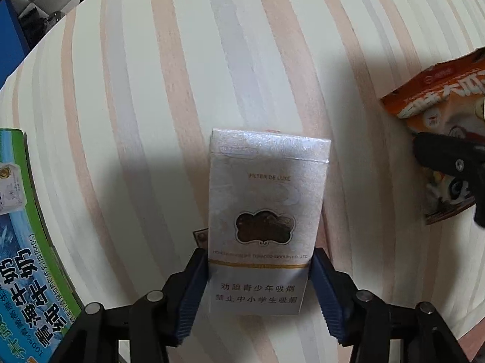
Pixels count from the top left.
the white cigarette pack width, estimated (meters) = 0.051
depth of the striped table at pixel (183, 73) (meters) = 0.090
